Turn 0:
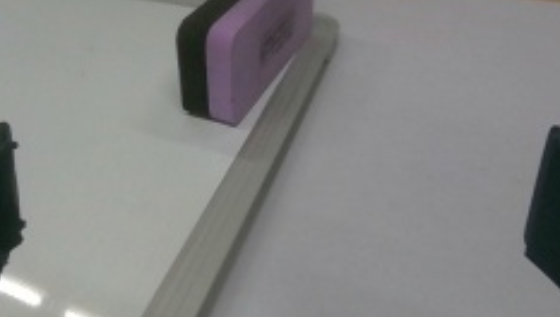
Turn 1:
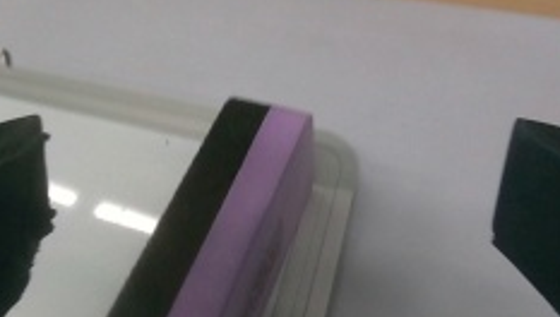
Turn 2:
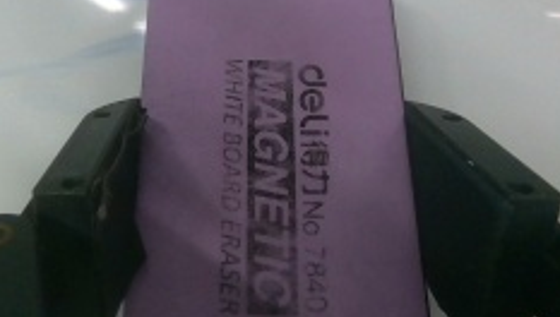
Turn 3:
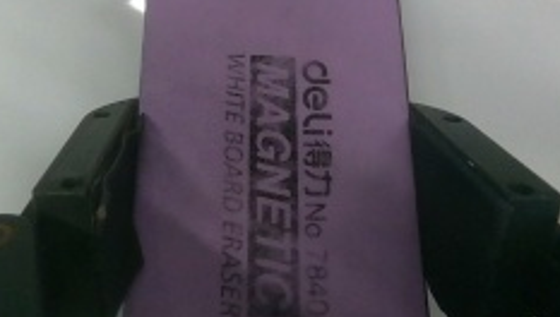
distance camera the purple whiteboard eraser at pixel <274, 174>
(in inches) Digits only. 3.4
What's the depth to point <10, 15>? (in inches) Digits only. 4.9
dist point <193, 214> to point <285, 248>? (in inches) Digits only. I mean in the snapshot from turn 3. 0.6
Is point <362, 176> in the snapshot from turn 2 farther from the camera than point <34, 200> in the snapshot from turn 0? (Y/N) N
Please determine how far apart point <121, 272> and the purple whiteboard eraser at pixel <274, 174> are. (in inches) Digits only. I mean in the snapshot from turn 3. 1.1
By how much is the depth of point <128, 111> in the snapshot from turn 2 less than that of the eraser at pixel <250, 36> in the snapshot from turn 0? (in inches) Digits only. 5.9
